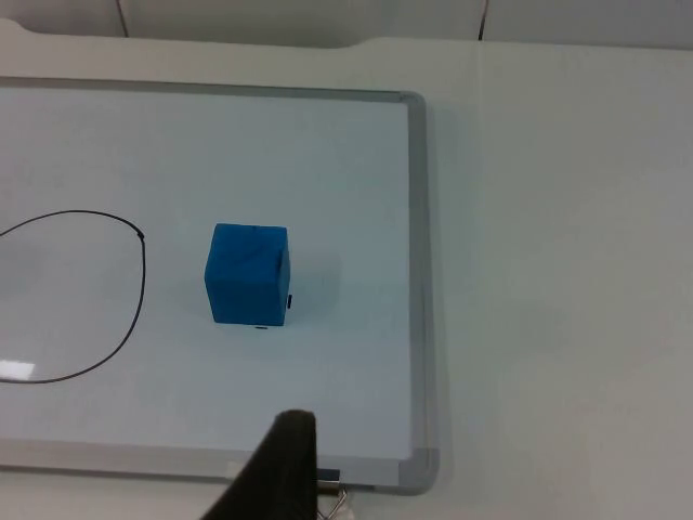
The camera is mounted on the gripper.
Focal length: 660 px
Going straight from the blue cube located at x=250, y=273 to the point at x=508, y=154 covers 282 mm.
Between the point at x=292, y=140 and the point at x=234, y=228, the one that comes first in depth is the point at x=234, y=228.
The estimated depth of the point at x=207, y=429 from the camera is 411 mm.
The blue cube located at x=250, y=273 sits 427 mm from the camera.
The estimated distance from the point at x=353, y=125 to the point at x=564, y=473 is 357 mm.
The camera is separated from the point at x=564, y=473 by 397 mm.
